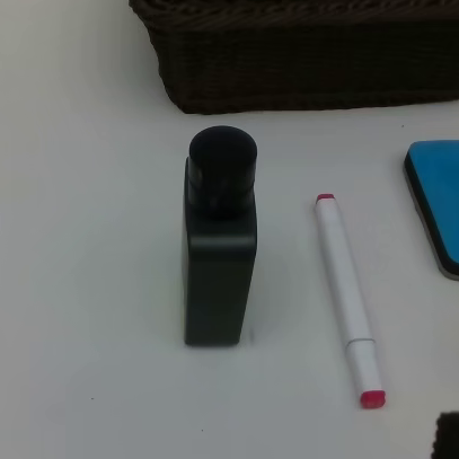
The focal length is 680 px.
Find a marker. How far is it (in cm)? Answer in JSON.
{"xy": [349, 299], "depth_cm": 42.1}
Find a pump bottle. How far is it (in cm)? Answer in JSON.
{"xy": [219, 254], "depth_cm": 33.3}
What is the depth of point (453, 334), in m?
0.42
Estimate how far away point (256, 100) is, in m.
0.52
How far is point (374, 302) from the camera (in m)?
0.44
